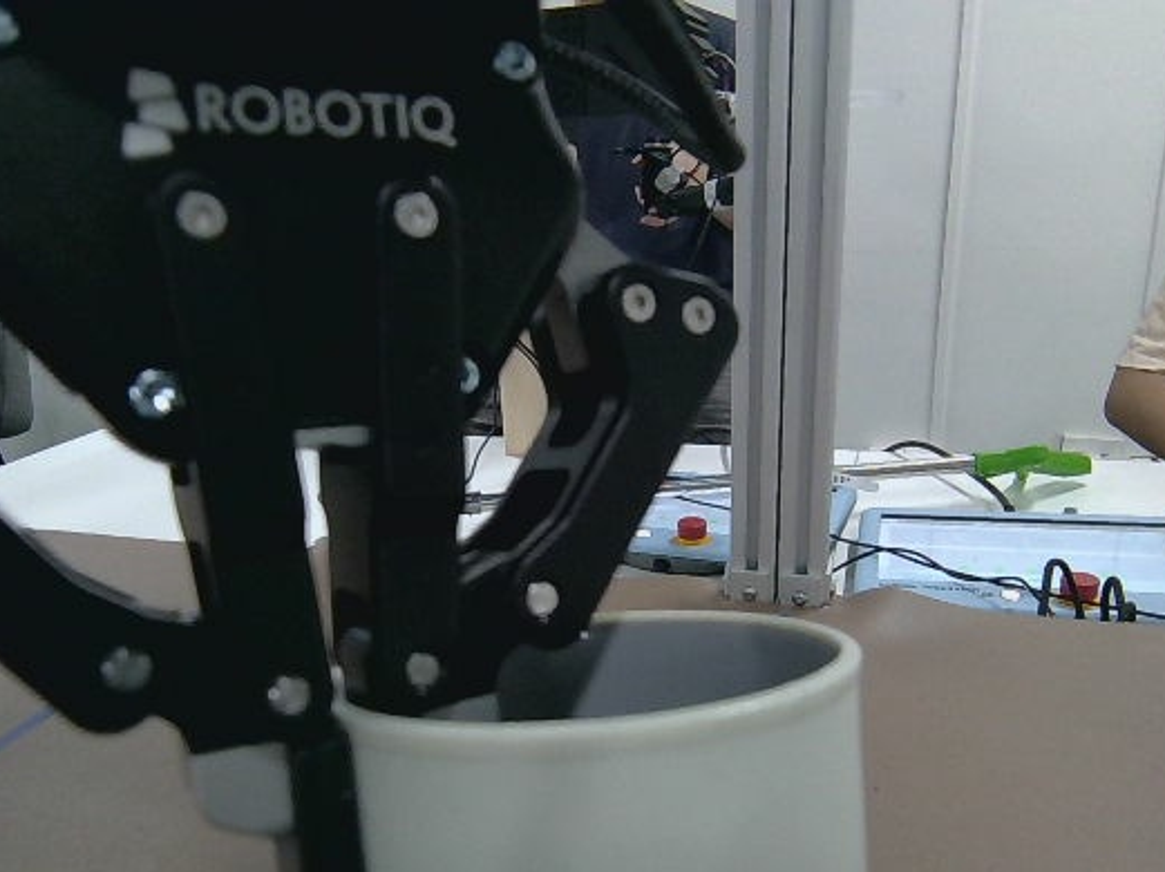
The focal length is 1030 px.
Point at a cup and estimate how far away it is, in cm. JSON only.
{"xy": [616, 861], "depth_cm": 13.1}
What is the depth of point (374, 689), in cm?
15.3
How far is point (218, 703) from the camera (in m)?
0.144
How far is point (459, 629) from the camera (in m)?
0.157
